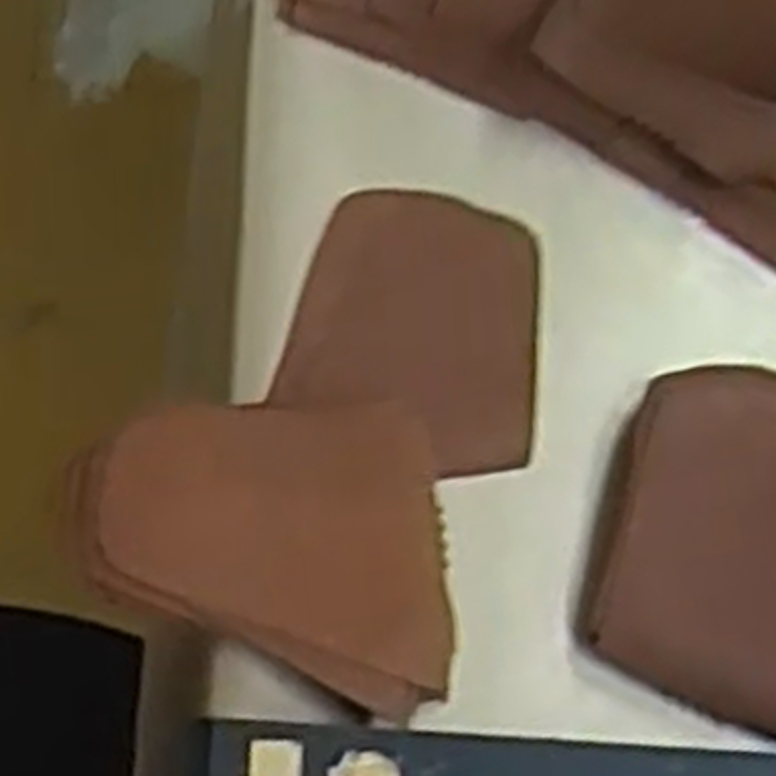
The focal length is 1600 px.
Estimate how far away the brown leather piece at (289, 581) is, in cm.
35.3
